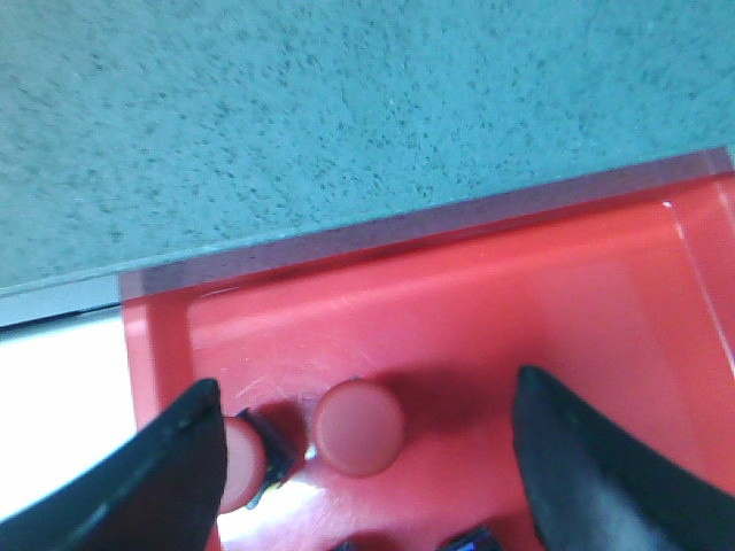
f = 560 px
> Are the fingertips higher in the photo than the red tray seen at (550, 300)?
No.
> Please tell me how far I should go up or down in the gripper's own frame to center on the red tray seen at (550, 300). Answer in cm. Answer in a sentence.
The gripper should go 5.8 centimeters down.
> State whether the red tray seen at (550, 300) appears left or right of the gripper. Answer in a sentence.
For the red tray seen at (550, 300), it's right.
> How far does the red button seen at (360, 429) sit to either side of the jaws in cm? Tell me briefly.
Maybe 0.5 centimeters left.
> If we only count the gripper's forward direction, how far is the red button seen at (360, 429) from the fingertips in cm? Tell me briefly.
9.1 centimeters more.
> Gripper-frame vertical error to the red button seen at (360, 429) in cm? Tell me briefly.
Approximately 7.1 centimeters down.
